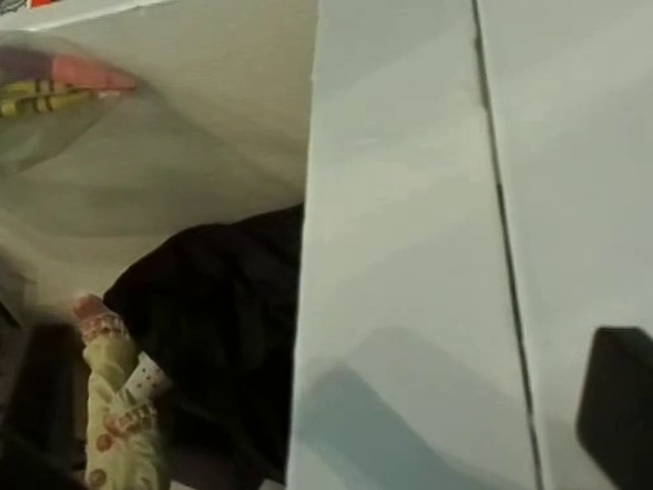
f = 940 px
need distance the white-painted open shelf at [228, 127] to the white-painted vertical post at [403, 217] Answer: Just about 22.2 cm.
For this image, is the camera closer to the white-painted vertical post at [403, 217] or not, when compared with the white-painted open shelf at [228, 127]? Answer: yes
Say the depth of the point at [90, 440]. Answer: It's roughly 48.5 cm from the lens.
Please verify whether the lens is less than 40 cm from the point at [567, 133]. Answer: yes
